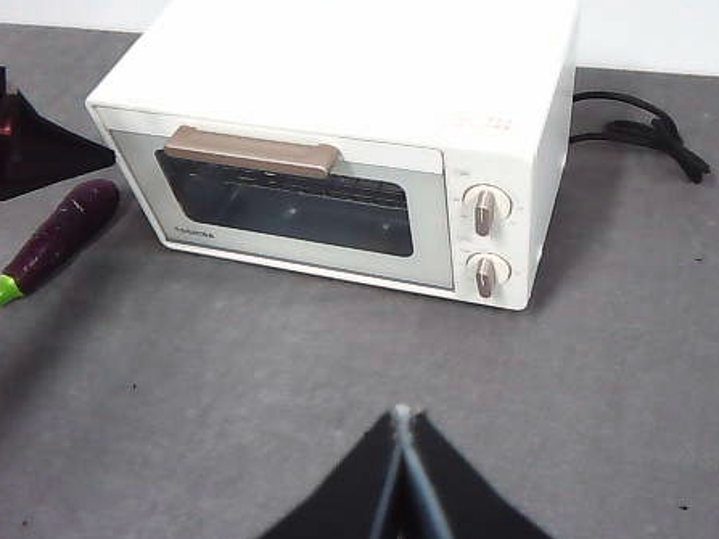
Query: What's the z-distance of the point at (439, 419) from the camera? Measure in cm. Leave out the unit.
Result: 59.7
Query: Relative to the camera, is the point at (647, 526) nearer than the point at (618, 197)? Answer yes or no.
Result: Yes
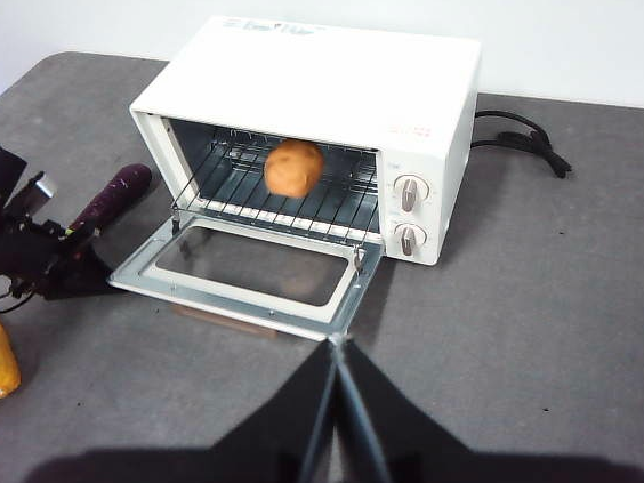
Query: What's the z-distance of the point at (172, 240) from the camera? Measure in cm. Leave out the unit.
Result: 70.1
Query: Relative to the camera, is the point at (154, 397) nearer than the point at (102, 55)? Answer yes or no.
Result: Yes
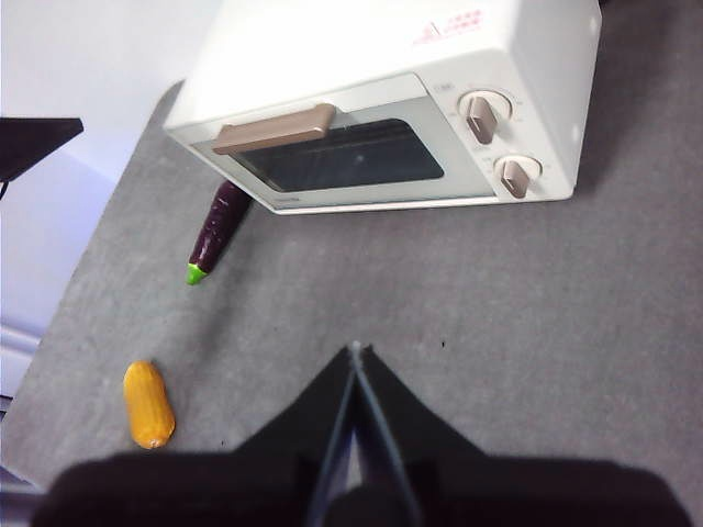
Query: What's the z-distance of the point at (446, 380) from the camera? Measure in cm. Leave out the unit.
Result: 44.2
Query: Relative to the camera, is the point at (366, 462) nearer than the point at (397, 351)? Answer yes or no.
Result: Yes
